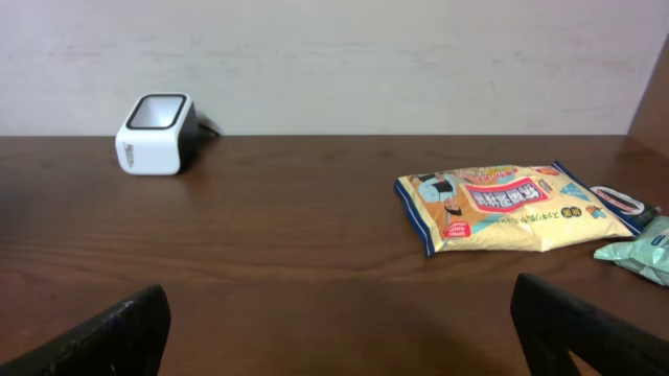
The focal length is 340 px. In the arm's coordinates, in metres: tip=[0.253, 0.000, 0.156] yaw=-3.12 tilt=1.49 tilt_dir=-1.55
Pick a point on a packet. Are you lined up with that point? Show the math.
Packet: at (512, 205)
Going straight down, the gripper lands: below the picture
Error right in the picture ≈ 0.196 m
Error up in the picture ≈ 0.246 m
Picture right, in the arm's axes = (cos(yaw), sin(yaw)) = (cos(-3.12), sin(-3.12)) = (-1.000, -0.022)
Picture up, in the arm's axes = (-sin(yaw), cos(yaw)) = (0.022, -1.000)
Move = error right · picture right + error up · picture up = 0.196 · (-1.000, -0.022) + 0.246 · (0.022, -1.000) = (-0.191, -0.250) m
New position = tip + move = (0.253, 0.000) + (-0.191, -0.250) = (0.062, -0.250) m
Length of the move = √((-0.191)² + (-0.250)²) = 0.315 m
Lined up (within 0.02 m)? 0.315 ≥ 0.02, so no
